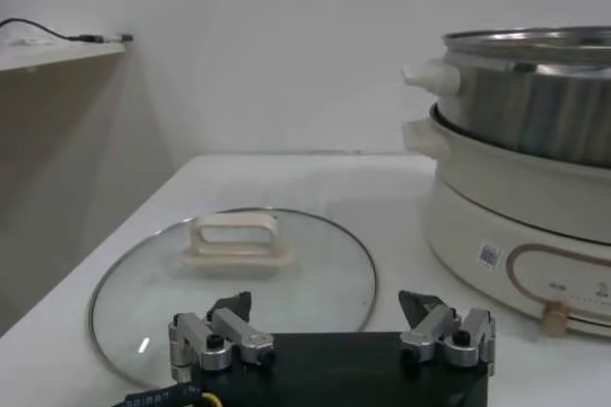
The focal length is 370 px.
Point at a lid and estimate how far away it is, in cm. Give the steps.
Pixel: (279, 254)
Endpoints: (88, 327), (365, 248)
Apparent size = √((365 - 88)² + (327 - 248)²) = 288 px
Actual size ≈ 28.6 cm
Depth = focal length × actual size / apparent size = 370 × 28.6 / 288 = 36.7 cm
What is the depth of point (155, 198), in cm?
57.0
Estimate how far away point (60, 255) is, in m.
0.881
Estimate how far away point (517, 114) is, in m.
0.266
